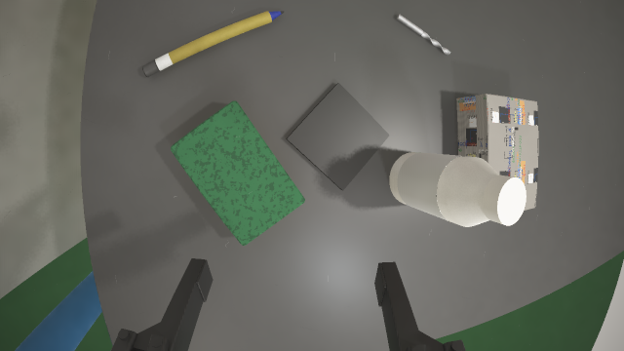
The distance from the camera to point (94,239) is 210 millimetres.
Straight-line distance, the bottle at (457,188) to the pen at (209,41): 210 millimetres.
The z-distance from the camera to the sponge at (237,173) is 210 millimetres.
The scene depth at the tile at (338,136) is 244 millimetres.
The pen at (209,41) sits deeper in the scene than the bottle at (457,188), by 30 millimetres.
Between the box at (501,136) and point (432,266), the greater distance from the camera belongs to point (432,266).
A string stretched from point (529,82) to point (94,239) would measure 513 millimetres.
